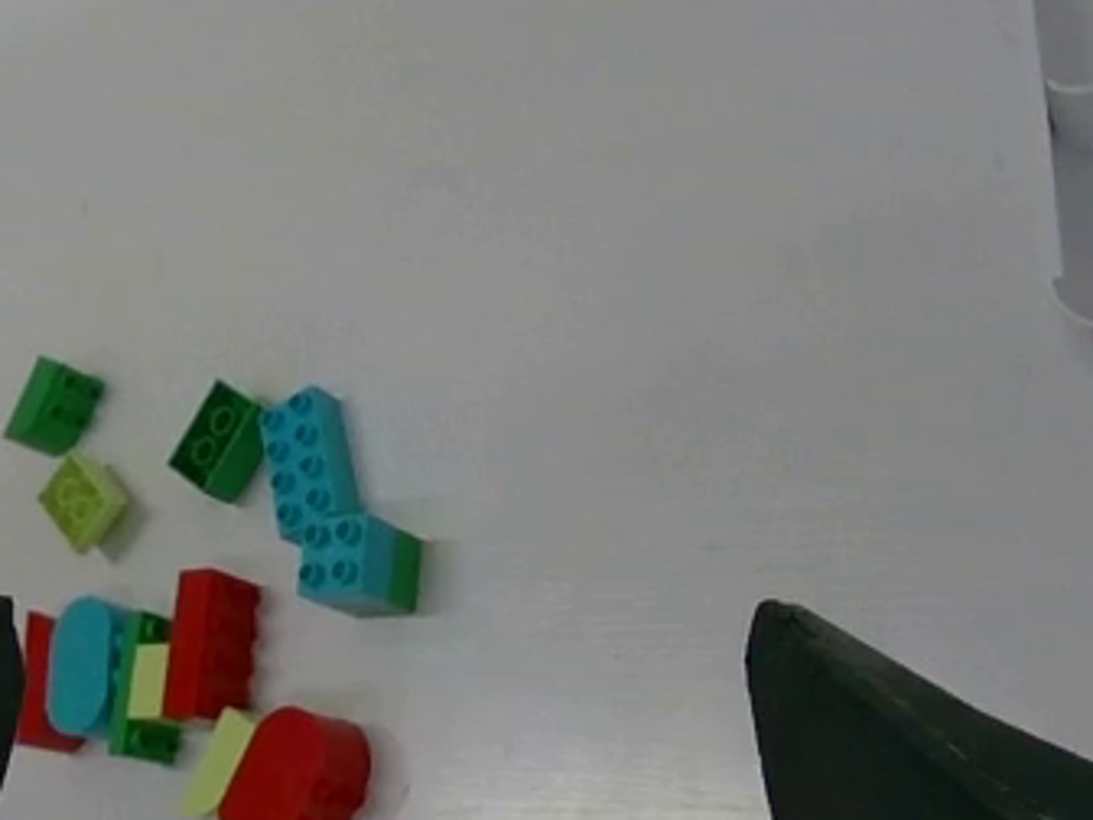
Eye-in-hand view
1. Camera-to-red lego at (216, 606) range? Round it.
54 cm.
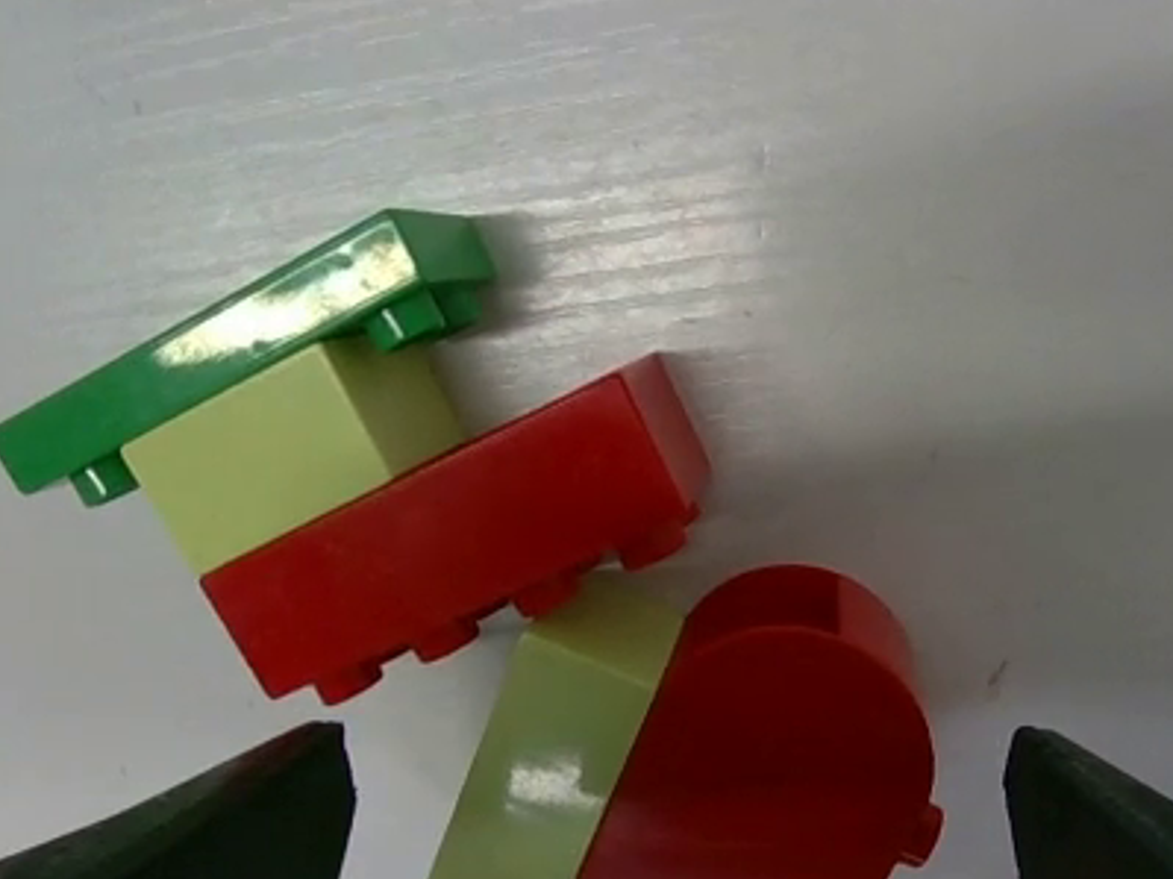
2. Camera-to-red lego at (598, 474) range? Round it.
14 cm.
